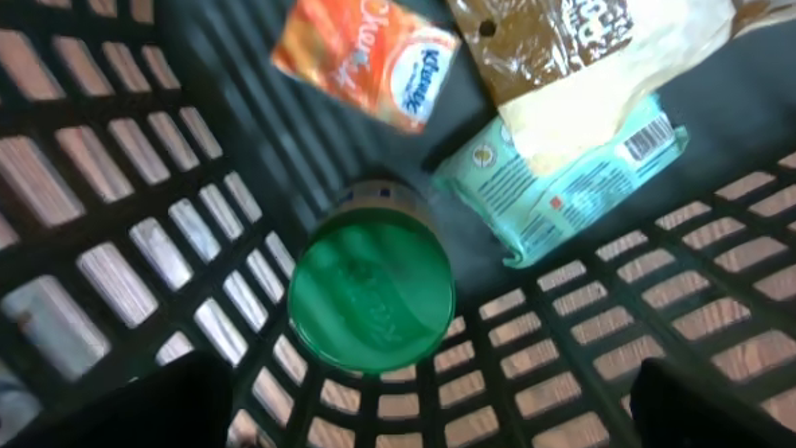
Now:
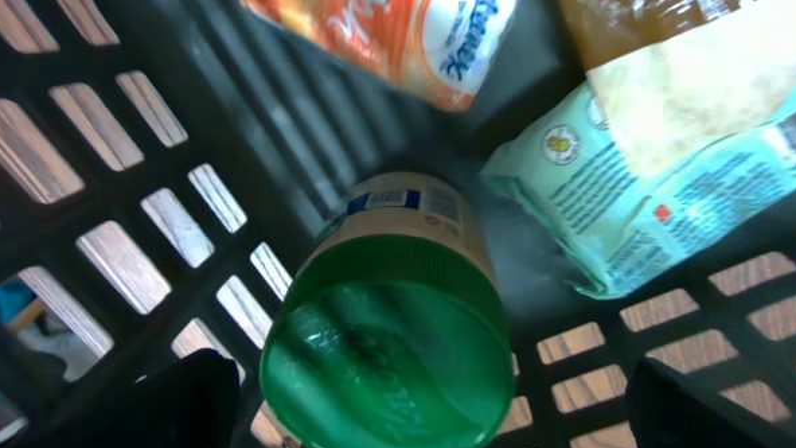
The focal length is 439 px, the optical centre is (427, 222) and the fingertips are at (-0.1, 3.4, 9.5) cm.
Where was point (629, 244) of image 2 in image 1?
[534, 222]
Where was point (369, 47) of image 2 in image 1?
[355, 91]
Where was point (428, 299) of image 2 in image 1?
[399, 235]
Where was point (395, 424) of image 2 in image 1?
[377, 333]
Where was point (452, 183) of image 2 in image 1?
[412, 188]
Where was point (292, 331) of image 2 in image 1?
[311, 257]
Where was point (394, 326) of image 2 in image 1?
[377, 257]
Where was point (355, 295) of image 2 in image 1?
[354, 232]
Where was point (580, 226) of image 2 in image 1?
[499, 210]
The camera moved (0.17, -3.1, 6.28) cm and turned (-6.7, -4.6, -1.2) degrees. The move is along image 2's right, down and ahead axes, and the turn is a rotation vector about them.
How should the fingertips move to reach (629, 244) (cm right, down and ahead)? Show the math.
Match in image 1: (534, 222)
Lens distortion: small
Without the rotation = (534, 222) rotated by (6.7, 4.6, 1.2) degrees = (574, 172)
Shift in y = 172 − 244 = -72 px
Pixels from centre = 172 − 222 = -50 px
Depth = (focal length × move down − pixels from centre × move ahead) / shift = (439 × (-3.1) − (-50) × 6.28) / (-72) = (-1360.9 − (-314)) / (-72) = -1046.9 / (-72) = 14.5 cm
Right of the camera = (x − centre x) × depth / focal length = (629 − 427) × 14.5 / 439 = 6.7 cm
Down from the camera = (y − centre y) × depth / focal length = (244 − 222) × 14.5 / 439 = 0.7 cm
From the fingertips = (right, down, depth) − fingertips = (6.7, 0.7, 14.5) − (-0.1, 3.4, 9.5) = (6.8, -2.7, 5.0) cm
Is that point where the fingertips would close? no
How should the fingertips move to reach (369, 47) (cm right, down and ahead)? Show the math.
Match in image 1: (355, 91)
Lens distortion: small
Without the rotation = (355, 91) rotated by (6.7, 4.6, 1.2) degrees = (392, 33)
Shift in x = 392 − 369 = 23 px
Pixels from centre = 392 − 427 = -35 px
Depth = (focal length × move right − pixels from centre × move ahead) / shift = (439 × 0.17 − (-35) × 6.28) / 23 = (74.63 − (-219.8)) / 23 = 294.43 / 23 = 12.8 cm
Right of the camera = (x − centre x) × depth / focal length = (369 − 427) × 12.8 / 439 = -1.7 cm
Down from the camera = (y − centre y) × depth / focal length = (47 − 222) × 12.8 / 439 = -5.1 cm
From the fingertips = (right, down, depth) − fingertips = (-1.7, -5.1, 12.8) − (-0.1, 3.4, 9.5) = (-1.6, -8.5, 3.3) cm
Is that point where the fingertips would close? no
